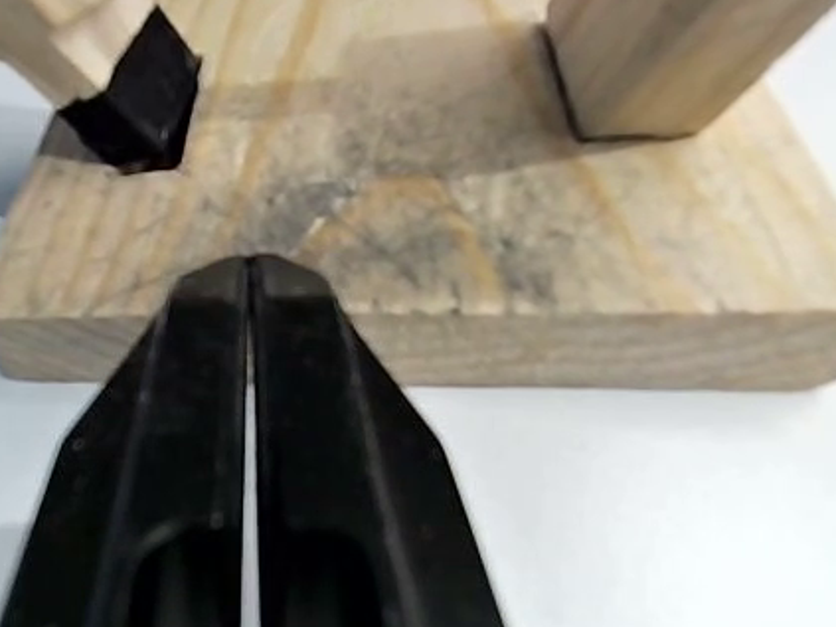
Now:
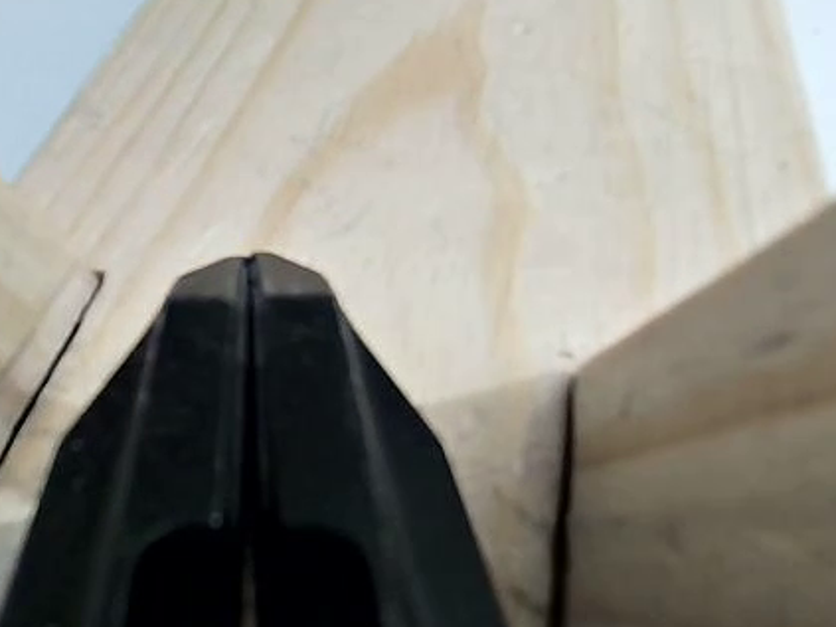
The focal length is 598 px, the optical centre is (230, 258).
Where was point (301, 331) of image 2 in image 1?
on the gripper
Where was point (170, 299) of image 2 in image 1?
on the gripper
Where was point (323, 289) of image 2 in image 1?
on the gripper
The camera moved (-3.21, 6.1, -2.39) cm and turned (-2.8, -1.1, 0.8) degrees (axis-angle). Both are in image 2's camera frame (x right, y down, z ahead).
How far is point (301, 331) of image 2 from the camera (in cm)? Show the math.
In image 1: it moves with the camera, so can't triangulate
Depth ≈ 7.1 cm
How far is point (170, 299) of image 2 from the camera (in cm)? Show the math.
In image 1: it moves with the camera, so can't triangulate
Depth ≈ 7.7 cm
